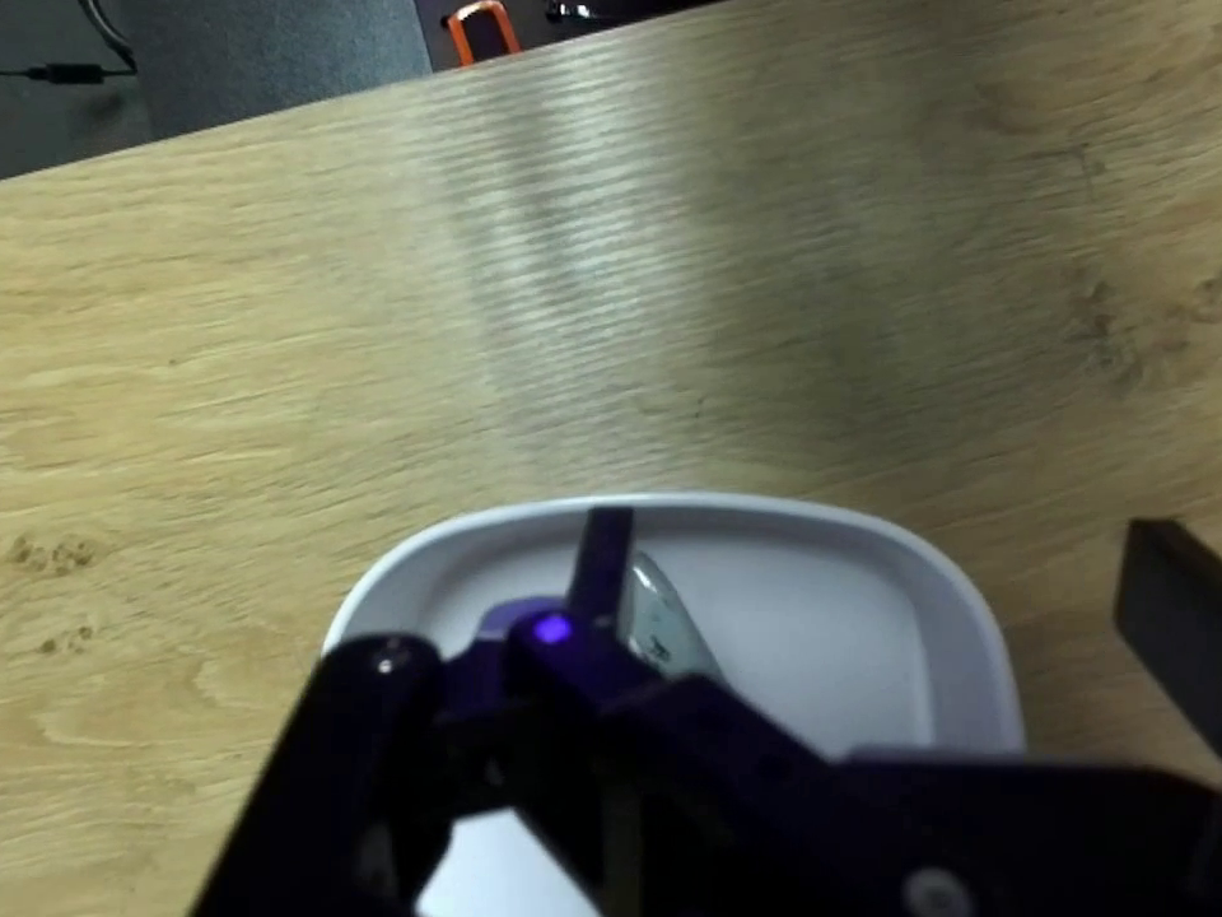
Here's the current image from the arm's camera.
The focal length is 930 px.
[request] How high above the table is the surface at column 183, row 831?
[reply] 0.0 cm
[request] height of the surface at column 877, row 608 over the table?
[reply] 1.6 cm
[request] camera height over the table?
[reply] 29.3 cm
